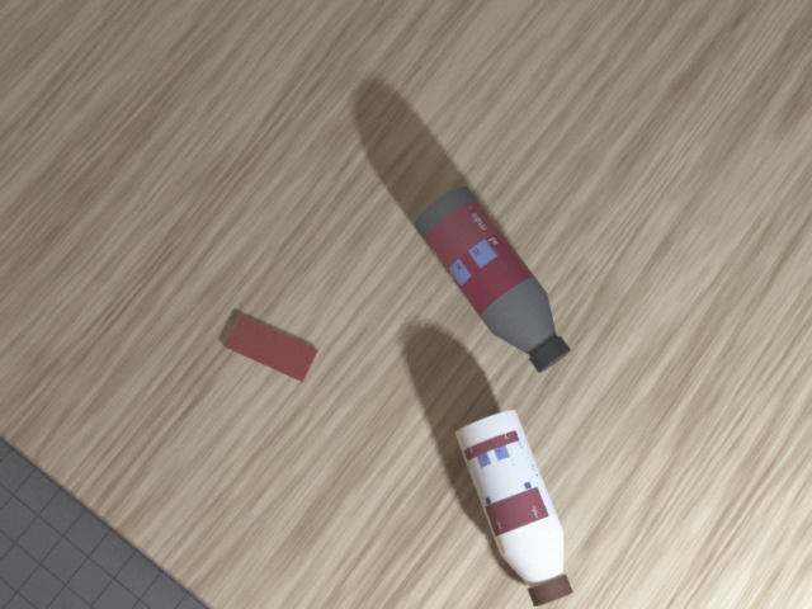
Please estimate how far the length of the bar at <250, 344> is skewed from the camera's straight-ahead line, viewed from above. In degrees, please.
About 67°.

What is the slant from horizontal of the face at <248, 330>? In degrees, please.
About 0°.

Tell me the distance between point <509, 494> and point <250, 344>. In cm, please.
About 23.2 centimeters.

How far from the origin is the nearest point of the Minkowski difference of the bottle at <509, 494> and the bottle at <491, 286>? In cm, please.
About 3.4 centimeters.

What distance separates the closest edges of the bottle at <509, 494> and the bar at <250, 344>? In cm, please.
About 12.5 centimeters.

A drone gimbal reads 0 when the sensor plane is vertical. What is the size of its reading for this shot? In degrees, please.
About 75°.

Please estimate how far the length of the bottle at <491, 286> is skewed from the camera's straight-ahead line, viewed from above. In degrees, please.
About 35°.

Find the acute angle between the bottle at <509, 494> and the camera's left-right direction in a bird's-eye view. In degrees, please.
About 70°.

